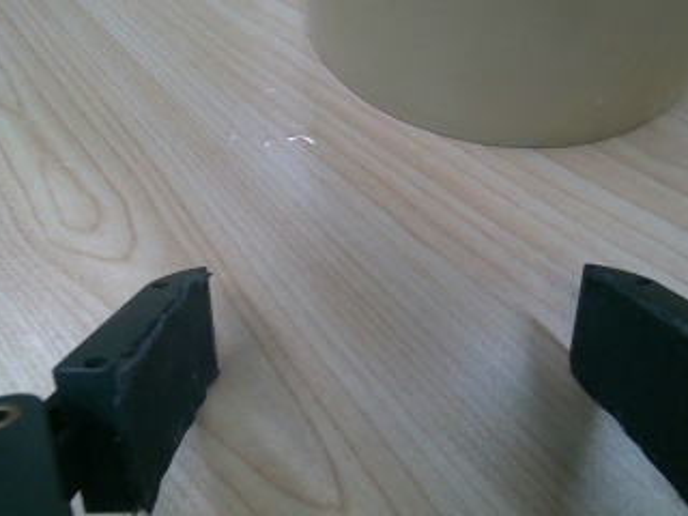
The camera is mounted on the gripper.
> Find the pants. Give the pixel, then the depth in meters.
not in view
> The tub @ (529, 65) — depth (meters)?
0.109 metres
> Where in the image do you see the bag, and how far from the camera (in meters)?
not in frame
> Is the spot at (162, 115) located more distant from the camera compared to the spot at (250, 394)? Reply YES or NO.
YES
